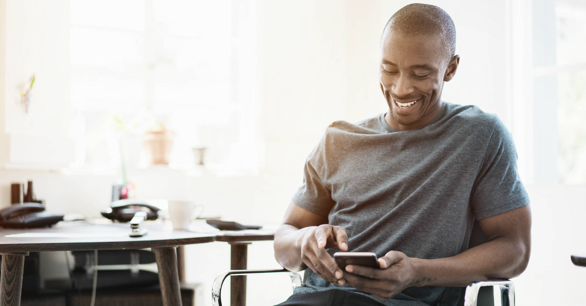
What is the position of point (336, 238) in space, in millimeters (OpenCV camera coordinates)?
(101, 200, 1191)

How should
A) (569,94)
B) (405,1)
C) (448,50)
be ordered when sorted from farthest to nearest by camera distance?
(405,1)
(569,94)
(448,50)

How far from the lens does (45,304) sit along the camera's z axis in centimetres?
234

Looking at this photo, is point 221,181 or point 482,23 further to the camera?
point 221,181

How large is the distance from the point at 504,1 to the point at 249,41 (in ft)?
5.35

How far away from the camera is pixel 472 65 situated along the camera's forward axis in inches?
106

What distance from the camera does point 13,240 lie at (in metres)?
1.34

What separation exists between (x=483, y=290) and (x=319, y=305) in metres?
0.41

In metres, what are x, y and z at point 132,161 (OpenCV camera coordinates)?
(-1.00, 0.05, 3.15)

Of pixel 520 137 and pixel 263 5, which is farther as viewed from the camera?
pixel 263 5

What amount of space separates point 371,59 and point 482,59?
2.77 ft

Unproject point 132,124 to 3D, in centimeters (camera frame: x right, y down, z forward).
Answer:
(-98, -18, 311)

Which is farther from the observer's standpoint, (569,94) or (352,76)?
(352,76)

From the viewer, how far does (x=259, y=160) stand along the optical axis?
3.34 m

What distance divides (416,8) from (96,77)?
2.39 meters

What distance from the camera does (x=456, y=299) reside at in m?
1.32

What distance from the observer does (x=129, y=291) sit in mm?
2441

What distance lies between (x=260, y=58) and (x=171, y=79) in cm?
61

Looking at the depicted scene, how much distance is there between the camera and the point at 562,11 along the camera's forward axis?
2516 millimetres

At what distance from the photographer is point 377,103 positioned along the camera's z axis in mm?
3260

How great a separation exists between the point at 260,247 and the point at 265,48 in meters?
1.31

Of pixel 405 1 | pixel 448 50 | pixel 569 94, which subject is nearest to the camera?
pixel 448 50

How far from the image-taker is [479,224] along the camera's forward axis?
1.35 metres
